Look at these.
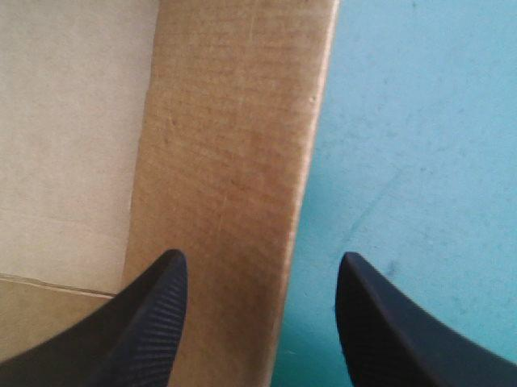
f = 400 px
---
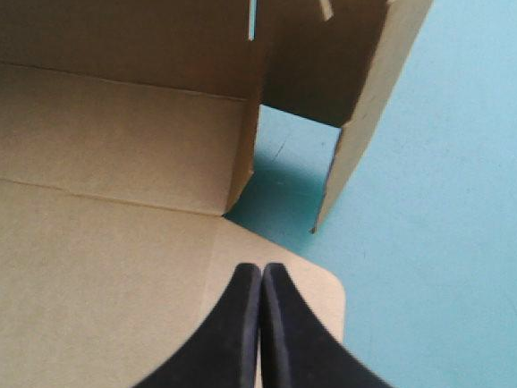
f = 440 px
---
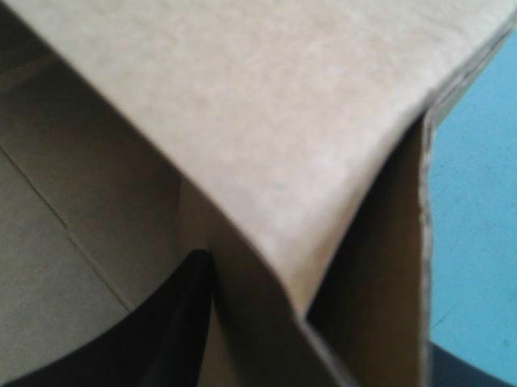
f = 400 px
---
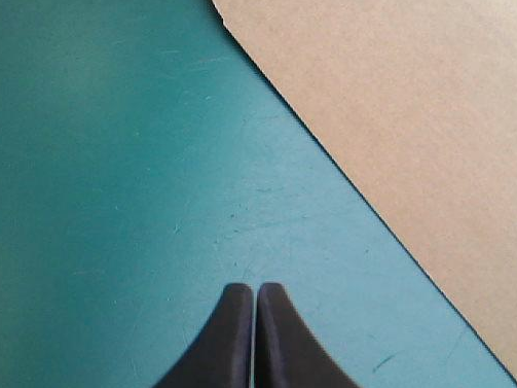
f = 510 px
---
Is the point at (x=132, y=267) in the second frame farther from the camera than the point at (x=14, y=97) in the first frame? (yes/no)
Yes
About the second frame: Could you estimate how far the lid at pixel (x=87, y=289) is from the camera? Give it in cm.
31.4cm
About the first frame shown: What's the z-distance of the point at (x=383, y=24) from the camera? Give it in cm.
22.0cm
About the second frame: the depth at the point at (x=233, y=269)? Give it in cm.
32.9cm
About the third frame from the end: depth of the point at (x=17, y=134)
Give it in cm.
36.3cm
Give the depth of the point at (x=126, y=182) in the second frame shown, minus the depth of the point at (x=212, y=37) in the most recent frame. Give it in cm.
6.0cm
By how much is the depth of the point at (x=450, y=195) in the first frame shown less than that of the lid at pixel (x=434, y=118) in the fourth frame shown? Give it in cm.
3.9cm
